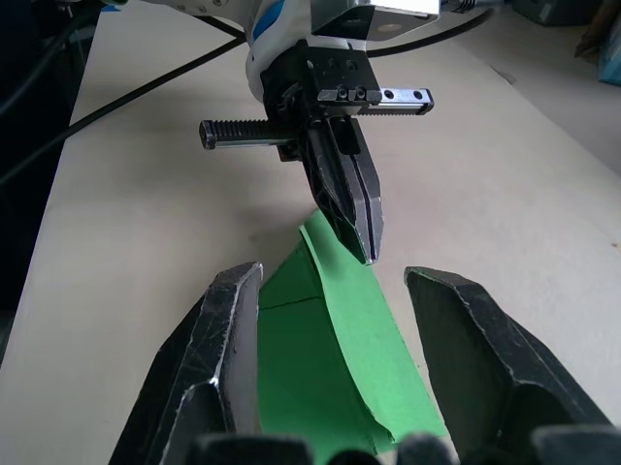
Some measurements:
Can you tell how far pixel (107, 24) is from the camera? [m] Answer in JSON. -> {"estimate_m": 0.348}
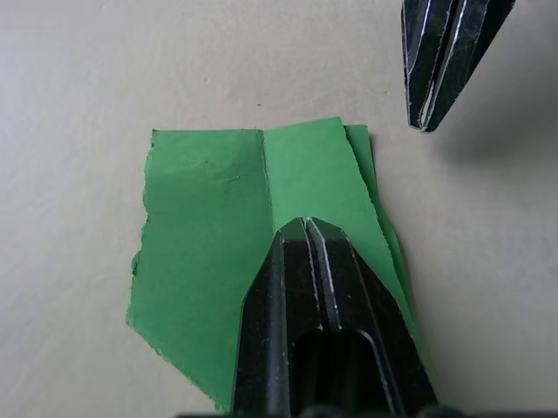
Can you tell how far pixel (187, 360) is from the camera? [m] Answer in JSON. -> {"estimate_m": 0.083}
